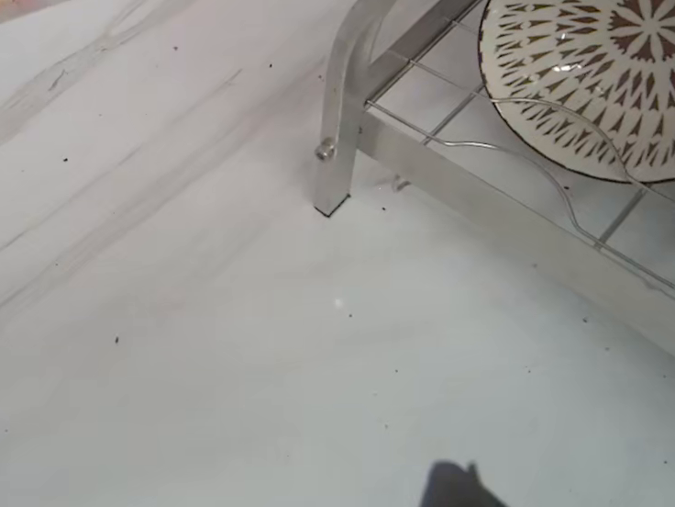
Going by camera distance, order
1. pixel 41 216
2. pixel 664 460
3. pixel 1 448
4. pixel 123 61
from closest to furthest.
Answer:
1. pixel 1 448
2. pixel 664 460
3. pixel 41 216
4. pixel 123 61

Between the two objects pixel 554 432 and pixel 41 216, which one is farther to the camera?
pixel 41 216

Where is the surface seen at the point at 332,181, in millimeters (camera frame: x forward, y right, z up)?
(357, -5, 38)

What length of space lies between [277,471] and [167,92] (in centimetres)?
23.5

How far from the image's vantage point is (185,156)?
0.386 meters

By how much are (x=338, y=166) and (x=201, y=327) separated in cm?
10.9

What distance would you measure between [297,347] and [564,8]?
205mm

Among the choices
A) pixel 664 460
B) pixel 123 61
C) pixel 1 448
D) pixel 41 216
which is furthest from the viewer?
pixel 123 61

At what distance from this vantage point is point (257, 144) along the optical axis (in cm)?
39.3

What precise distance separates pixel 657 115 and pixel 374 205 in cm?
13.0

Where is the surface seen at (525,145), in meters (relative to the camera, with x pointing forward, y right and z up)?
(0.398, 0.098, 0.060)

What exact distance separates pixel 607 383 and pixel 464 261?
0.074 metres

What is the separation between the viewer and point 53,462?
29.8 cm

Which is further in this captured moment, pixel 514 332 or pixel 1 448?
pixel 514 332

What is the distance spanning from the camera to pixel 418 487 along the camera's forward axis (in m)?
0.314

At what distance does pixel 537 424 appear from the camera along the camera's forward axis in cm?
33.1

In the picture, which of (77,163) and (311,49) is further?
(311,49)

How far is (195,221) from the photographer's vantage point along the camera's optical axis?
0.365 meters

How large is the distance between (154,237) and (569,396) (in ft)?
0.690

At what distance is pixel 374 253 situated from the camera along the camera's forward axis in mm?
364

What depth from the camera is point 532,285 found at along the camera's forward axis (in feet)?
1.184

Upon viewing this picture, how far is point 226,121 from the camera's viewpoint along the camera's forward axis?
40.2 cm

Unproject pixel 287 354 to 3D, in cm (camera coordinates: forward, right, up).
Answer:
(33.4, -2.8, -4.7)
